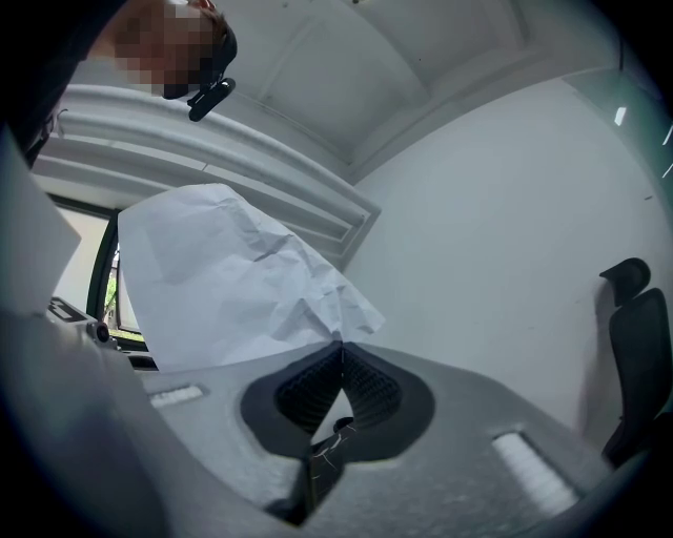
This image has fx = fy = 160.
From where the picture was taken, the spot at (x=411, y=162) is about 1166 millimeters away.
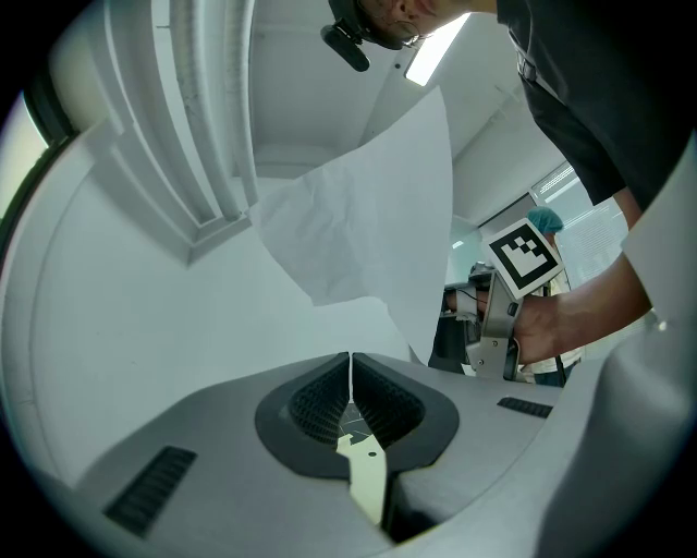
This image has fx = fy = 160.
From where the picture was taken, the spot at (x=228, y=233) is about 1106 millimeters away.
